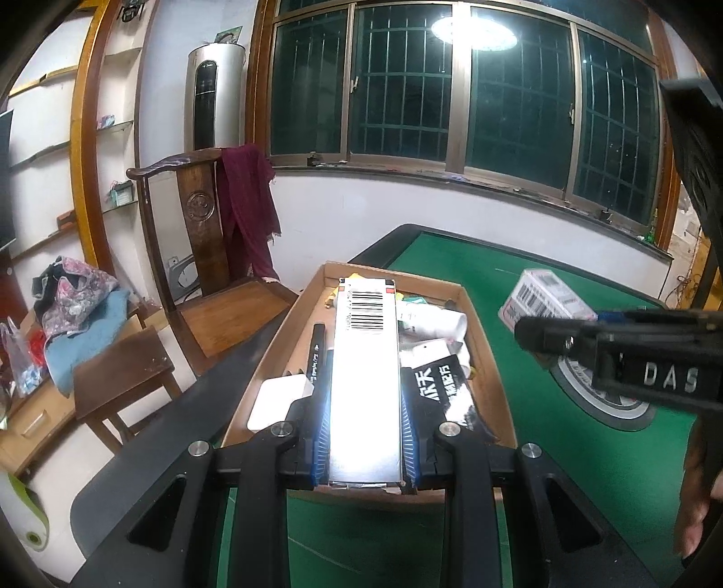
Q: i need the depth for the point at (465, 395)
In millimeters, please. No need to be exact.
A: Seen from the camera, the point at (465, 395) lies at a depth of 185 millimetres.
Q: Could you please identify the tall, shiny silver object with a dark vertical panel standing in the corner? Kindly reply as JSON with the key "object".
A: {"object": "silver cylindrical appliance"}
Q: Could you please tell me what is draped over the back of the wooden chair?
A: A maroon cloth
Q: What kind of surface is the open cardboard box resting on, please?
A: A green-topped table with a black border
